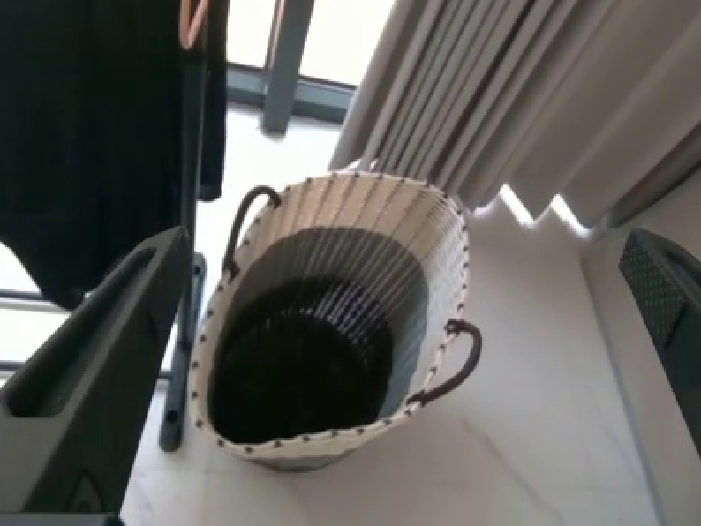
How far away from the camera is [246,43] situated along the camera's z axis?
5.708 ft

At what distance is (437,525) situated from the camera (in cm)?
139.3

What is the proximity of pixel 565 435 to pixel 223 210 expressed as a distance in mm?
1147

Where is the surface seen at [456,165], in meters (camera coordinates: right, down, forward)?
(0.309, -0.284, 1.649)

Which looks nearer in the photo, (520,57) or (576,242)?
(520,57)

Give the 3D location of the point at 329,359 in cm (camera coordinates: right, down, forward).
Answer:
(-5.3, 24.6, 145.9)

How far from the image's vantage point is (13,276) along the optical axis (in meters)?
1.434

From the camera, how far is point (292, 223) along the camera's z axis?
1212 millimetres

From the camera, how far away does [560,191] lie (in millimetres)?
1833

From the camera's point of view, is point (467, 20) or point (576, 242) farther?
point (576, 242)

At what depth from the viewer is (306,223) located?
124.9 centimetres

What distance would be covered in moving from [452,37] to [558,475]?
1.168 metres

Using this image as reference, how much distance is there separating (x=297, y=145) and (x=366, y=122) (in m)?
0.310

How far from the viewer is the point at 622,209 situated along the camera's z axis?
1.846 m

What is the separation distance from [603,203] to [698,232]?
0.345 metres

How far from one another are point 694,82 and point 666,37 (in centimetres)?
17.5

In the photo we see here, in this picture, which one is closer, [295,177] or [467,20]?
[467,20]

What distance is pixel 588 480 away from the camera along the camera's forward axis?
1.545 metres

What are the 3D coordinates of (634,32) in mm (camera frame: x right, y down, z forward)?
(712, -577, 1398)

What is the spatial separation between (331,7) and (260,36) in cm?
24.8

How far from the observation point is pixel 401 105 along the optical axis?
4.861 ft
